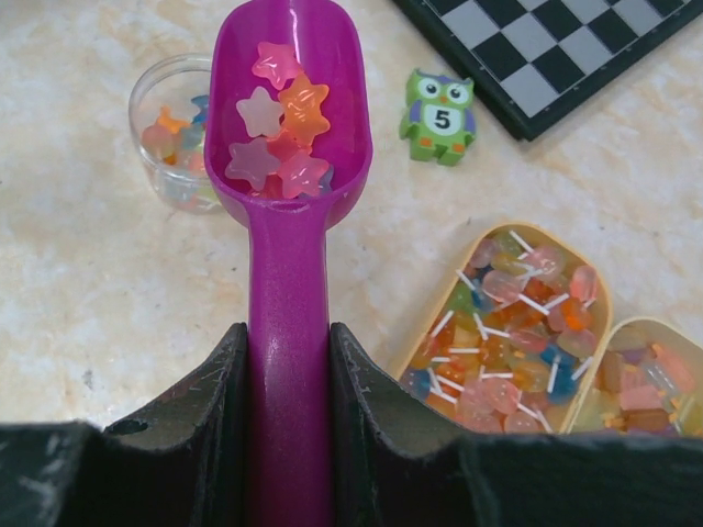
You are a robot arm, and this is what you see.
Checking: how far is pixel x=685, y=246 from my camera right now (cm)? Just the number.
40.4
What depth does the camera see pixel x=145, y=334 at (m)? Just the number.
0.290
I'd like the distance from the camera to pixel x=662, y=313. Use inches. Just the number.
15.0
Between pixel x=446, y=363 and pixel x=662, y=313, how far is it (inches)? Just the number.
7.6
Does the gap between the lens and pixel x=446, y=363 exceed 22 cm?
yes
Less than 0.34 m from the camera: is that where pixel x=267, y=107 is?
yes
